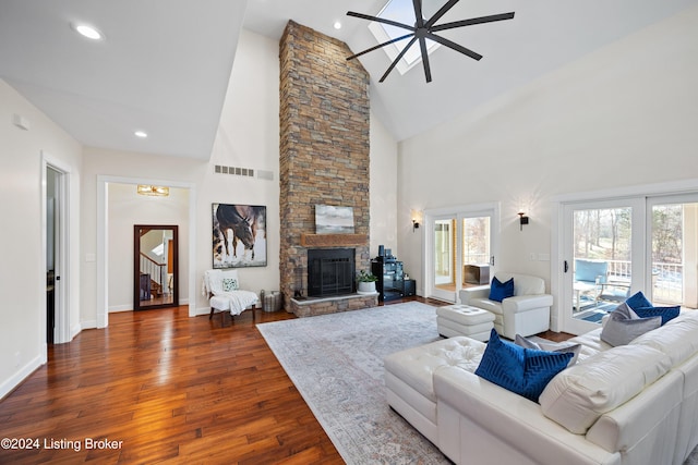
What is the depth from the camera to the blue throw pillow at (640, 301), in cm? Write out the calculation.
Edges: (636, 291), (650, 307)
Physical size parallel to the image plane ≈ 19.8 cm
Size in pixels = sqrt((650 - 636)^2 + (307 - 291)^2) = 21 px
Focal length ≈ 290 px
Depth = focal length * physical size / size in pixels = 290 * 19.8 / 21 = 273.4 cm
